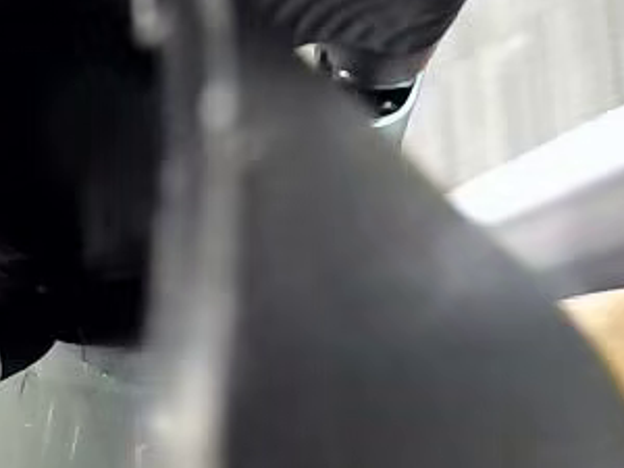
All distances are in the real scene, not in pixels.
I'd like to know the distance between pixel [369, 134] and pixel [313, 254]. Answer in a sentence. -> It's about 2 cm.
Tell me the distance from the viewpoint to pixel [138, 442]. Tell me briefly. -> Approximately 11 cm.
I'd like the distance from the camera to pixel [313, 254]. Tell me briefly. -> 7 cm or so.
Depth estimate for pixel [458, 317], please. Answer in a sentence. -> That's 8 cm.
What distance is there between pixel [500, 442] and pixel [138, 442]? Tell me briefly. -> 6 cm or so.
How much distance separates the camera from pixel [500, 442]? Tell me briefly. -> Depth: 8 cm.
